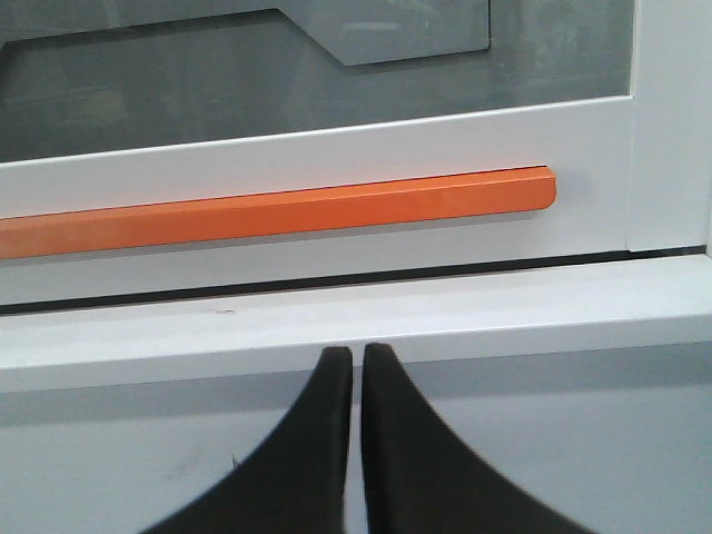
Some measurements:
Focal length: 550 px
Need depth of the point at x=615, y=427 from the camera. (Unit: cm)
36.5 cm
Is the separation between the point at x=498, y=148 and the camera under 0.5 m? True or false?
true
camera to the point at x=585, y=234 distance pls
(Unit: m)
0.370 m
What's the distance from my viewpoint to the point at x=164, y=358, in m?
0.343 m
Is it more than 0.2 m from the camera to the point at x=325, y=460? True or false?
false
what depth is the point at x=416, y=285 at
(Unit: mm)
376 mm
